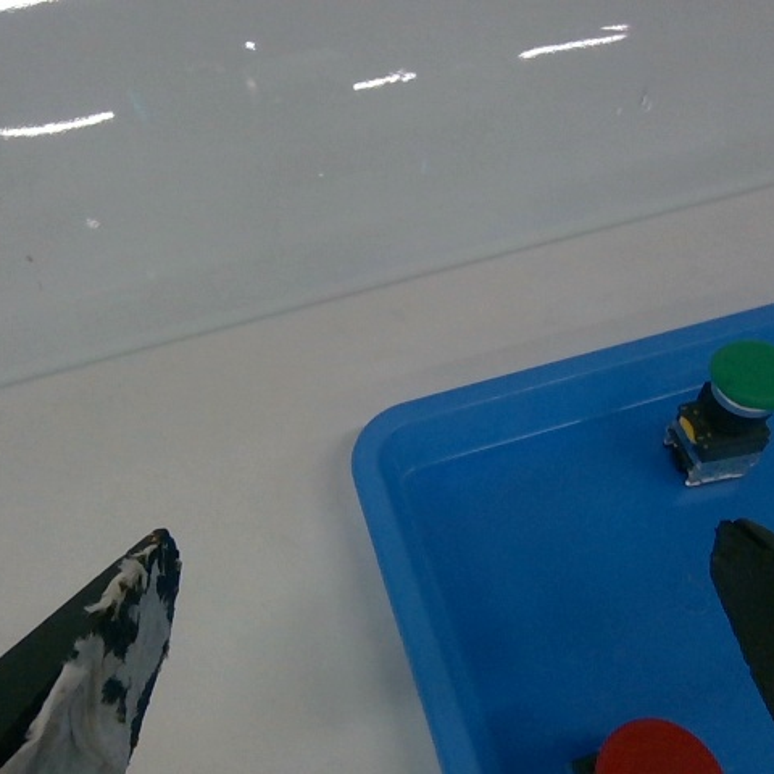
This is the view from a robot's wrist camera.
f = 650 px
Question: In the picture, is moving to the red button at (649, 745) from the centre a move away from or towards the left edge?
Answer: away from

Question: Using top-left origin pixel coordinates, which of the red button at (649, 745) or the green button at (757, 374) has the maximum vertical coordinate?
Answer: the red button

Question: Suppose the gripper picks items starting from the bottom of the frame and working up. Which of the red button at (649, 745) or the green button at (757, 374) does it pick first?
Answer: the red button

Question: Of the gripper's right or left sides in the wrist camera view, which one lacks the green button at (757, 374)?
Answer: left

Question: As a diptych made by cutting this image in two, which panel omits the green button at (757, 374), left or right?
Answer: left

